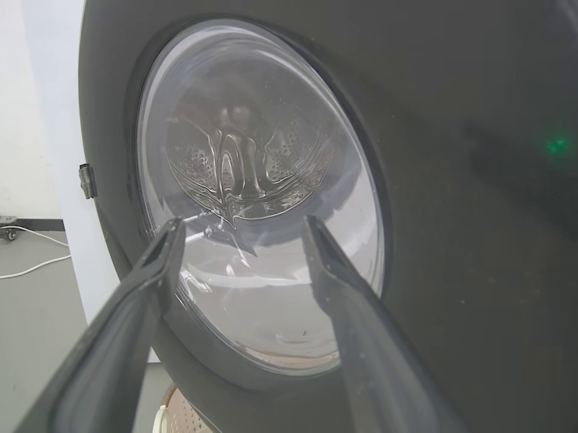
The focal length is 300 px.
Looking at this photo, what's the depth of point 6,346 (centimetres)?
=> 59.2 cm
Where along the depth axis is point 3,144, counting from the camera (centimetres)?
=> 81.6 cm
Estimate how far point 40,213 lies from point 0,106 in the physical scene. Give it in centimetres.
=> 37.8 cm
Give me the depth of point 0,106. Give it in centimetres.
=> 76.4 cm
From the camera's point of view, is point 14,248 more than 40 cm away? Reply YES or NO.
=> YES
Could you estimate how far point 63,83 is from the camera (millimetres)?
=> 331 mm
